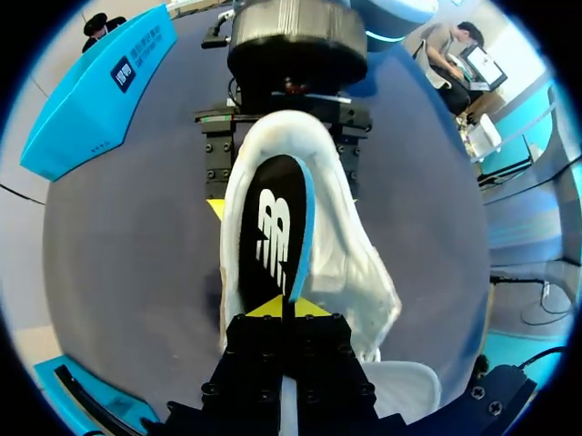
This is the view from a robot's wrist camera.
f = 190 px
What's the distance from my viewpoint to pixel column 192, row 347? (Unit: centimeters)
16.2 centimeters

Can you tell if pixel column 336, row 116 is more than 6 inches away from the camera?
no

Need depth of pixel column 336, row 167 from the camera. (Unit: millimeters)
108 millimeters

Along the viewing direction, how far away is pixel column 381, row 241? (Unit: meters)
0.203 meters

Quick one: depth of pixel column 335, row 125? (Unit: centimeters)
12.6 centimeters

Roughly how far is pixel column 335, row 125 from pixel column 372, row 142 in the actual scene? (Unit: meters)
0.130 meters

